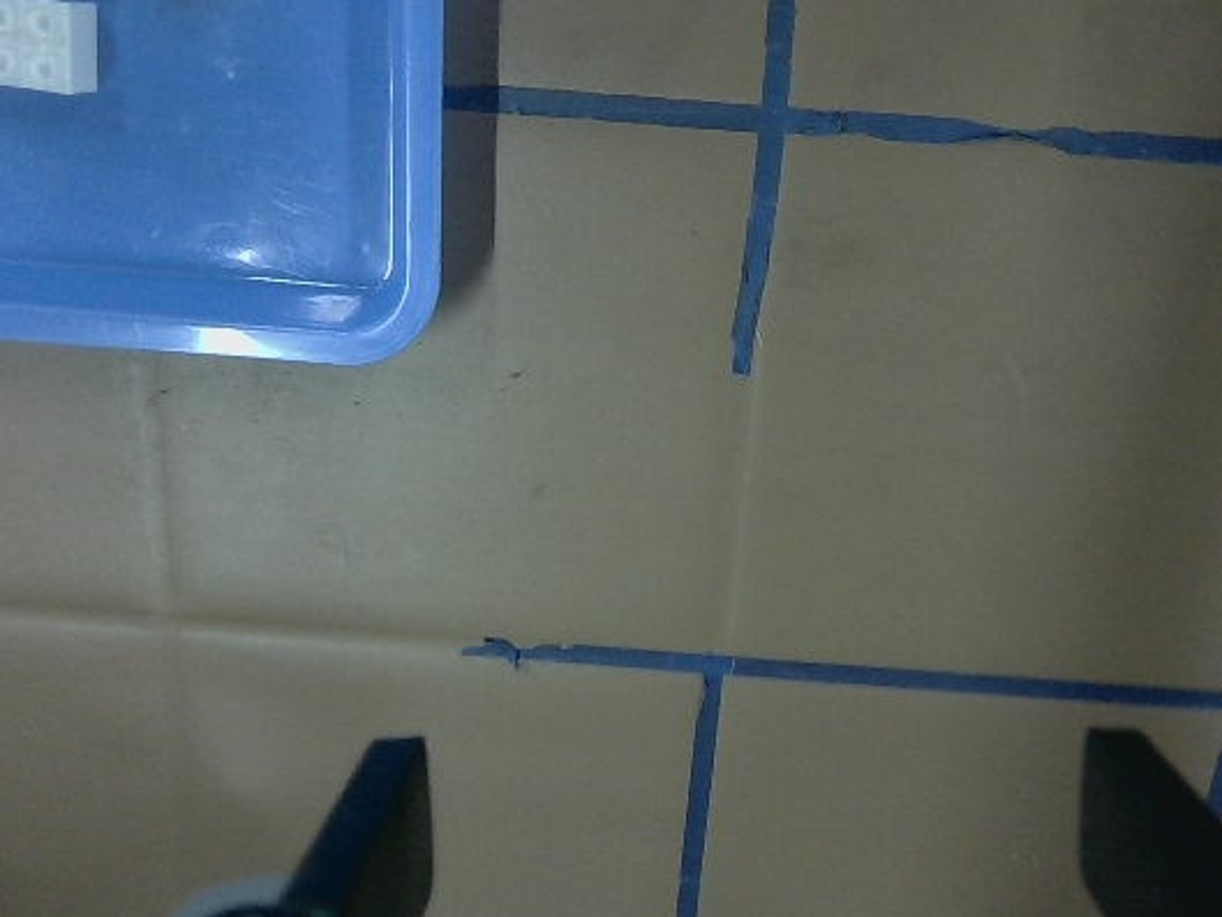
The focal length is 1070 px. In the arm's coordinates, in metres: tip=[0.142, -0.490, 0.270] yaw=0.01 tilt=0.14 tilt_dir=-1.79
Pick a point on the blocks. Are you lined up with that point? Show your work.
Blocks: at (10, 42)
Spot straight below the gripper: (721, 344)
Error right in the image ≈ -0.254 m
Error up in the image ≈ 0.122 m
Image right, in the arm's axes = (cos(yaw), sin(yaw)) = (cos(0.01), sin(0.01)) = (1.000, 0.010)
Image up, in the arm's axes = (-sin(yaw), cos(yaw)) = (-0.010, 1.000)
Move = error right · image right + error up · image up = -0.254 · (1.000, 0.010) + 0.122 · (-0.010, 1.000) = (-0.255, 0.119) m
Goal = tip + move = (0.142, -0.490) + (-0.255, 0.119) = (-0.113, -0.371) m
Distance to move = √((-0.255)² + 0.119²) = 0.281 m
Lined up (within 0.02 m)? 0.281 ≥ 0.02, so no
